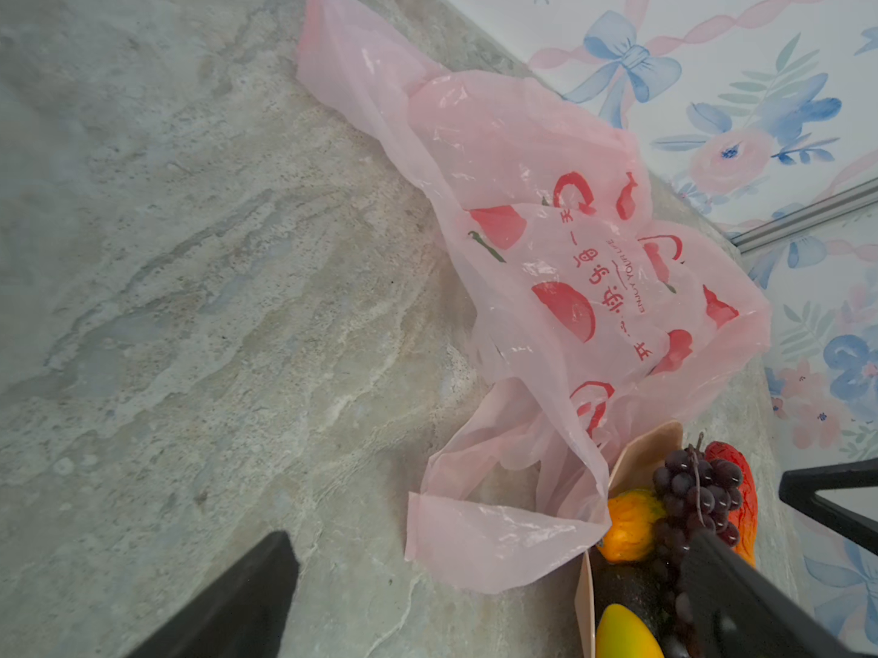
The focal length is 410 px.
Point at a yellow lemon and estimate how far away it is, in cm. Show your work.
Position in the image: (627, 646)
Opposite edges: (596, 638), (654, 638)
Apparent span = 654 - 596 = 58 px
Real span ≈ 3.5 cm
Distance = focal length · real span / apparent span = 410 · 3.5 / 58 = 24.7 cm
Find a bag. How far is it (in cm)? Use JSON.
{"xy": [622, 318], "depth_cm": 31.8}
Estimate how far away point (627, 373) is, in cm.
30.9
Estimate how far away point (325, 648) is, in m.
0.210
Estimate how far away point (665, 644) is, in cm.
27.5
